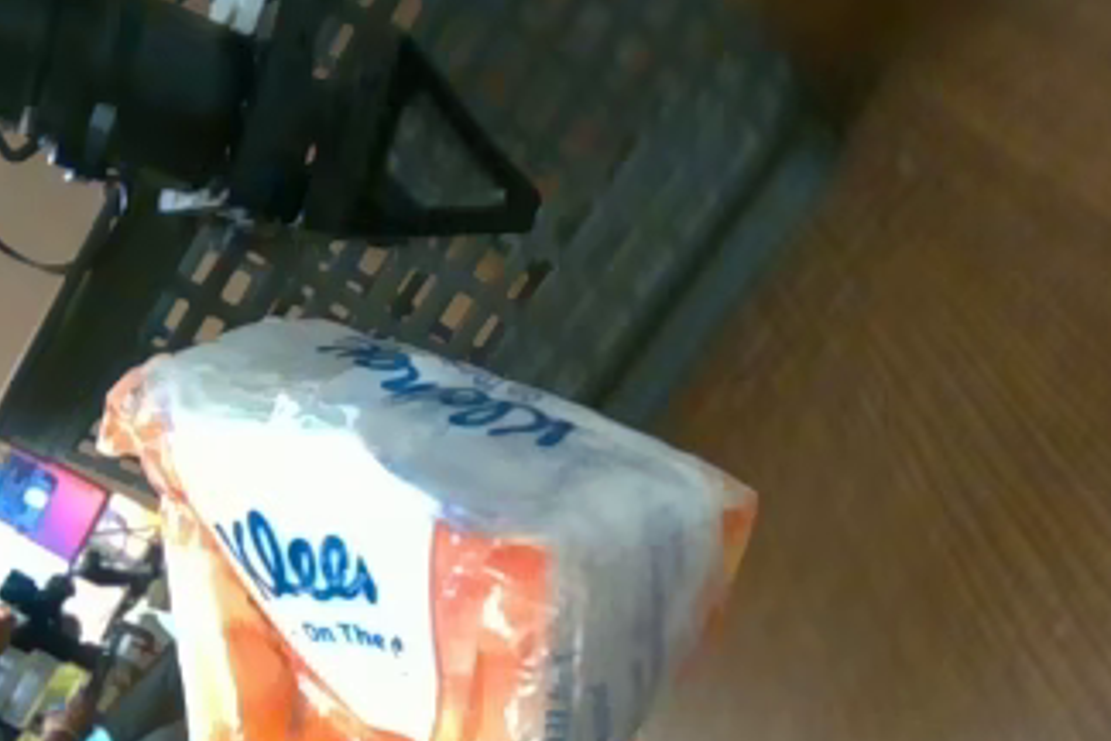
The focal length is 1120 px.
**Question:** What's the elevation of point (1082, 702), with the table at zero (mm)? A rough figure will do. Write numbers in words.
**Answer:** Zero millimetres.

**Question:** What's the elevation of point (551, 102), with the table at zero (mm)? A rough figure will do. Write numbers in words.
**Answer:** One hundred thirty-six millimetres.

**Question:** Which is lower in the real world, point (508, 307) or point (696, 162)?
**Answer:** Point (696, 162).

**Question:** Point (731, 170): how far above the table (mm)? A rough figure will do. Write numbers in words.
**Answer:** Forty-five millimetres.

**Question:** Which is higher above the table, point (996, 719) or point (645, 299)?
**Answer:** Point (645, 299).

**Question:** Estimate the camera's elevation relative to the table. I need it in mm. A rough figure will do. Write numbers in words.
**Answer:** Two hundred fifteen millimetres.

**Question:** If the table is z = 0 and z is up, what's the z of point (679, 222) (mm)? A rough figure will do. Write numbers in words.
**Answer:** Fifty-one millimetres.

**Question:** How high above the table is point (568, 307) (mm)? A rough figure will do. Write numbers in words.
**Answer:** Seventy-four millimetres.

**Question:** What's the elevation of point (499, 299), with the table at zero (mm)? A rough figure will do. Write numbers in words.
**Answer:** One hundred five millimetres.

